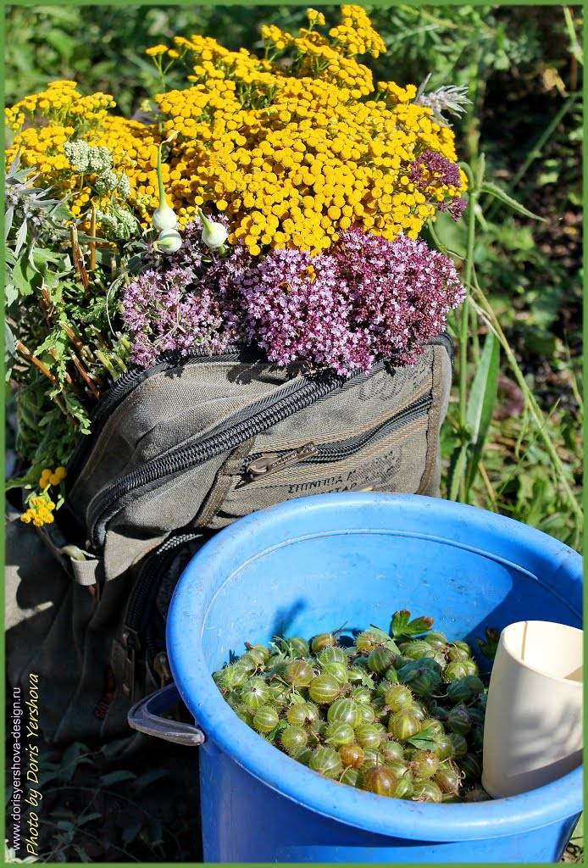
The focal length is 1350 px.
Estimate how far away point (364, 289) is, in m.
0.925
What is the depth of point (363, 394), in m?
0.948
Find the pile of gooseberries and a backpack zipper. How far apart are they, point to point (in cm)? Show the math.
Pile of gooseberries: at (368, 709), depth ≈ 88.2 cm
Backpack zipper: at (208, 446), depth ≈ 92.6 cm
Offset in the image plane ≈ 20.3 cm
Depth offset = 92.6 - 88.2 = 4.4 cm
Distance = sqrt(offset in the image plane^2 + depth offset^2) = sqrt(20.3^2 + 4.4^2) = 20.8 cm
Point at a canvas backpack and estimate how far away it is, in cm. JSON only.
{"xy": [199, 488], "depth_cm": 95.0}
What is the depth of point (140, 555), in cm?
99.6
